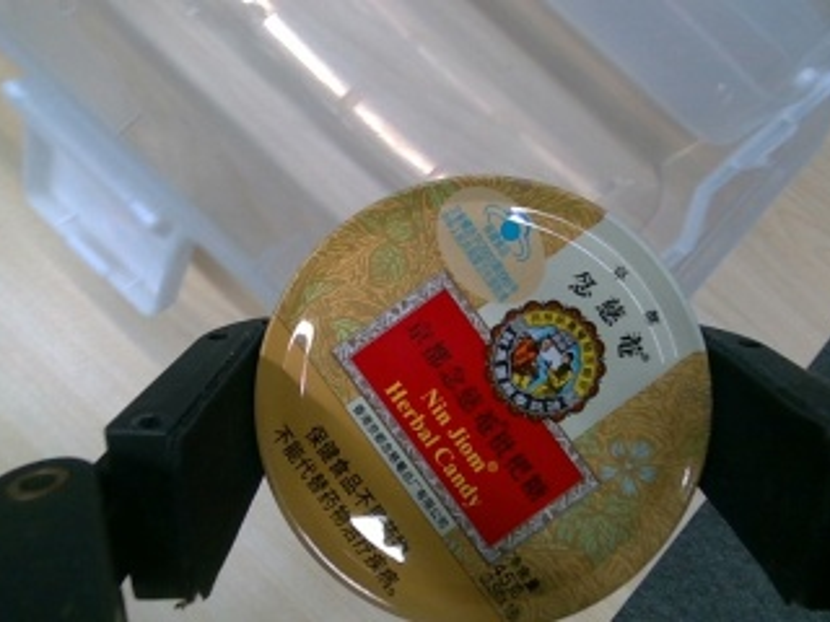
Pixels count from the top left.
### I'd like the distance from the camera to the round candy tin.
Approximately 0.073 meters.

### Measure the width of the red label from the image.
Approximately 0.012 meters.

### Using depth, how far is the round candy tin at (483, 400) from the red label at (504, 467)?
Approximately 0.009 meters.

